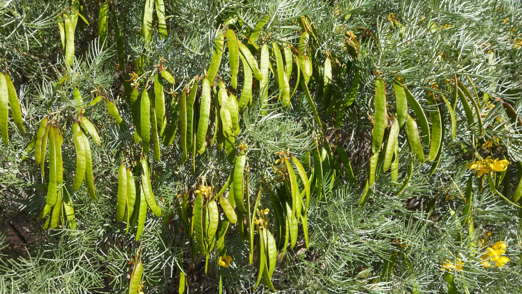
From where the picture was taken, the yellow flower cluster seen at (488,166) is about 16.8 in away.
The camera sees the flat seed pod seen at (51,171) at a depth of 13.5 in.
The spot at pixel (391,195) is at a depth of 19.2 in.
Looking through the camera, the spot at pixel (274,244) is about 14.6 in away.
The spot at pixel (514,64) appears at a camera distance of 20.2 in.
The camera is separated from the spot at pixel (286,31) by 15.3 in.
